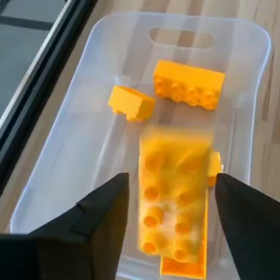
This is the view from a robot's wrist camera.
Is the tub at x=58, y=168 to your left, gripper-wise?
Yes.
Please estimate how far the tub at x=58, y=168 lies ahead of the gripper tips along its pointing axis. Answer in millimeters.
Measured along the approach axis, the fingertips are short of the tub at x=58, y=168 by 124mm.
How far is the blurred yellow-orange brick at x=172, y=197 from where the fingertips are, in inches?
The distance separating the blurred yellow-orange brick at x=172, y=197 from the fingertips is 0.4in.
